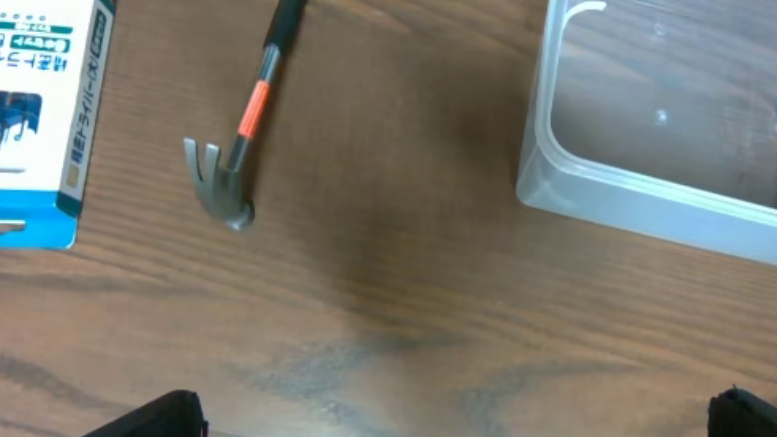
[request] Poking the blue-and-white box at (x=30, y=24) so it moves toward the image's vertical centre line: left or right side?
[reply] Left.
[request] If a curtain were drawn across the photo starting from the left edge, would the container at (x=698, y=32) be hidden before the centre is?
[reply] No.
